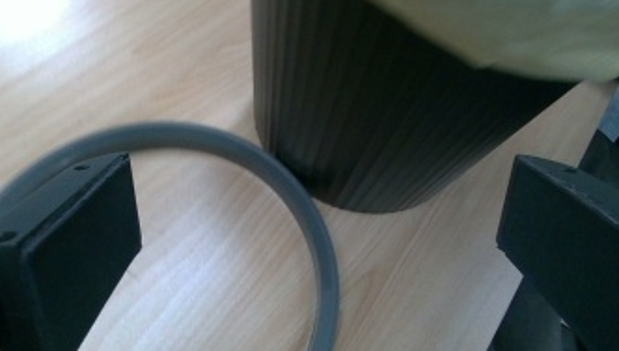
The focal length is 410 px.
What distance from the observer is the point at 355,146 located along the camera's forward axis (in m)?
0.249

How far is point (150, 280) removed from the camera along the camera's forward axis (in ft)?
0.924

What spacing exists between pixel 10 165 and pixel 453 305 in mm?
359

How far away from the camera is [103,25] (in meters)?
0.384

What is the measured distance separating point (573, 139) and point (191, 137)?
1.195 feet

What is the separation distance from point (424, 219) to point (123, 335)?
0.795ft

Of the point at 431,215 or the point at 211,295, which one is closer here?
the point at 211,295

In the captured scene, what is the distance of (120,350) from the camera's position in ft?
0.850

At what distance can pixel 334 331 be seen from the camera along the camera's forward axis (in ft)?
0.896

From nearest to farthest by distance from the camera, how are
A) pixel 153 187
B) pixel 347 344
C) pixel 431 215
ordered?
pixel 347 344, pixel 153 187, pixel 431 215

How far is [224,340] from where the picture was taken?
27.2cm

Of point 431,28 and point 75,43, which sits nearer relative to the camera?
point 431,28

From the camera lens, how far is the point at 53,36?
36.9 centimetres

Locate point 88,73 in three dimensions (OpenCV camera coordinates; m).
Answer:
(-0.198, -0.091, 0.355)

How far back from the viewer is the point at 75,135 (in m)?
0.325

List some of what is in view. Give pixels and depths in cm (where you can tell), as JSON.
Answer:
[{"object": "bin", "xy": [368, 118], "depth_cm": 22.3}, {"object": "ring", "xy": [316, 239]}]

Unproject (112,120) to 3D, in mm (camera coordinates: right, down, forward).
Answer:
(-167, -47, 337)

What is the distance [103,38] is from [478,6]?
0.350 meters
